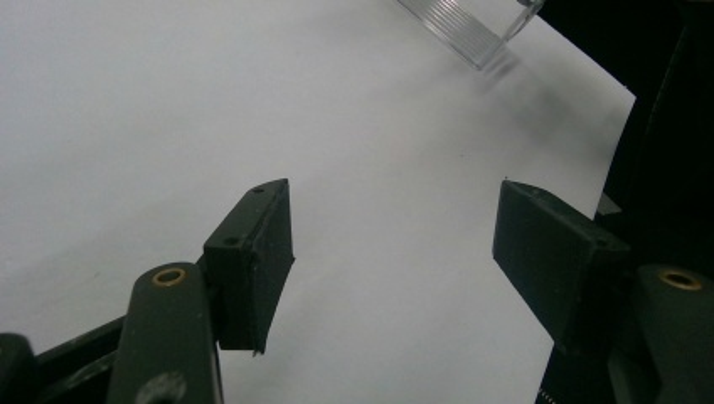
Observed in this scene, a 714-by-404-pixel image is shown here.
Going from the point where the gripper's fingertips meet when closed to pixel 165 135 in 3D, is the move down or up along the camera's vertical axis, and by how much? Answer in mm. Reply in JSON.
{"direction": "up", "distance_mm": 36}

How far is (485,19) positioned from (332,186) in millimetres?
331

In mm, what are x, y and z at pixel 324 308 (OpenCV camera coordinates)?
(-16, 50, 171)

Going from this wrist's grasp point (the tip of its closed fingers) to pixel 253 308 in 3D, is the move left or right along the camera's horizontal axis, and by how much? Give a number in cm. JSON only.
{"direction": "left", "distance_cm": 3.0}

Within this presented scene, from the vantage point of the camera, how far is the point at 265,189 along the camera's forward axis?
0.096 meters

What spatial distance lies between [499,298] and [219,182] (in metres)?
0.171

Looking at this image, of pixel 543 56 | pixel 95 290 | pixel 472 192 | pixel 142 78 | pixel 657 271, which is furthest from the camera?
pixel 543 56

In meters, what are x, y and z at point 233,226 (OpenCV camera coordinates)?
(-0.026, 0.005, 0.077)

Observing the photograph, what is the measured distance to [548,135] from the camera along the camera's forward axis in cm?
34.0

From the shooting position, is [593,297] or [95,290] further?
[95,290]

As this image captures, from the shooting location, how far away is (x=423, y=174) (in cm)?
24.6

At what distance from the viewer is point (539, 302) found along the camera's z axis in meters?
0.084

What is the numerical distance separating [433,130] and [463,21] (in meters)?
0.191

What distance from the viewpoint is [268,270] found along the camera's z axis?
81 millimetres

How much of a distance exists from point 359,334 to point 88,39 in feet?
0.693

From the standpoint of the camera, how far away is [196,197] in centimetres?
17.4

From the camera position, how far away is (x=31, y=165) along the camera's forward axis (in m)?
0.153

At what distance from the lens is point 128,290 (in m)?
0.144

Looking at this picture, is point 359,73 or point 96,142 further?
point 359,73

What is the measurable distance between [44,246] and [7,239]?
12 mm

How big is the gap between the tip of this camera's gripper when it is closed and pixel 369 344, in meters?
0.088

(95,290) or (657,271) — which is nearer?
(657,271)

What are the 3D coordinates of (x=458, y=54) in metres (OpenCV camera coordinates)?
(0.098, -0.142, 0.351)

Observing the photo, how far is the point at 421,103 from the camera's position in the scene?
0.287 metres

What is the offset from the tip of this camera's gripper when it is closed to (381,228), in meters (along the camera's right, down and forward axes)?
(0.004, 0.013, 0.097)

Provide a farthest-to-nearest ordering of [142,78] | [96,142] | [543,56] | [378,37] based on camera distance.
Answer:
1. [543,56]
2. [378,37]
3. [142,78]
4. [96,142]

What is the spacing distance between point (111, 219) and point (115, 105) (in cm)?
6.5
